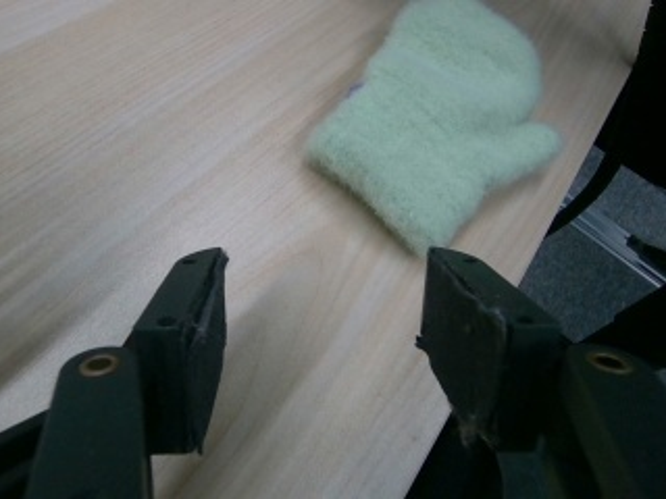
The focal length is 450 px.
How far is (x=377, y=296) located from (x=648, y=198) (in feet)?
4.46

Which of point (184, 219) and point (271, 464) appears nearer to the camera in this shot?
point (271, 464)

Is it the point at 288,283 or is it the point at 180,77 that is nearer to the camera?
the point at 288,283

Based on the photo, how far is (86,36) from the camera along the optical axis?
15.9 cm

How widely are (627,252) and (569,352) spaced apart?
1.25m

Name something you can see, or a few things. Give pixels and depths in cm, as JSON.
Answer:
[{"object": "plain mitten", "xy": [440, 125], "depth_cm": 16.4}]

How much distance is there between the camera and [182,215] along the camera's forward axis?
140 mm

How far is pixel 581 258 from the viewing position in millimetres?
1097

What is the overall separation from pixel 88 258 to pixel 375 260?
91 mm

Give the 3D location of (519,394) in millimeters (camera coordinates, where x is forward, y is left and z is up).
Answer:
(73, -29, -23)

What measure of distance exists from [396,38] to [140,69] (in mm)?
100

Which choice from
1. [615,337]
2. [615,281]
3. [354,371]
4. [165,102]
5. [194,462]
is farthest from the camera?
[615,281]

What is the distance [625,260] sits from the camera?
112.1 centimetres

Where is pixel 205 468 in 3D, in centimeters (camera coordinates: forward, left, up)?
(11.2, 3.3, -5.6)

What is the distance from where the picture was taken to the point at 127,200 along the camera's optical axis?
0.448 feet

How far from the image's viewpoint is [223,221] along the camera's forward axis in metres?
0.14

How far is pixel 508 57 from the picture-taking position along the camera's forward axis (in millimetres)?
187

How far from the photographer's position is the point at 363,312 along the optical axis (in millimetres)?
147
